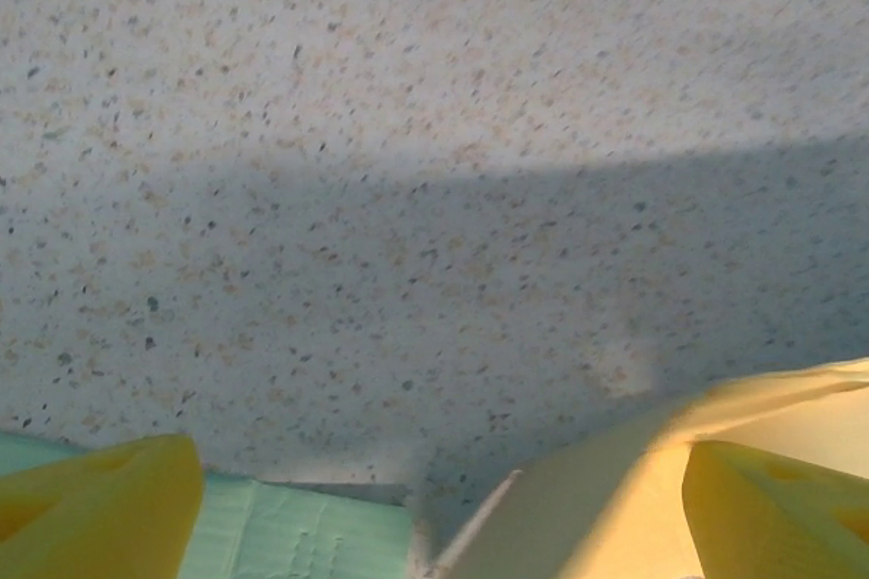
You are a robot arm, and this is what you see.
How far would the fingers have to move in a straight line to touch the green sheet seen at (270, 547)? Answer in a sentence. I'd put it at 8.5 cm.
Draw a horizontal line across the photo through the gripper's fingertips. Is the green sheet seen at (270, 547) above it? No.
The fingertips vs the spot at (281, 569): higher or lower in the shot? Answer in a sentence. In the shot, the fingertips appear higher than the spot at (281, 569).
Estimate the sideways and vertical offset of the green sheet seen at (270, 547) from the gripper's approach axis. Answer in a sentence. It's 4.6 cm to the left and 6.5 cm down in the gripper's frame.
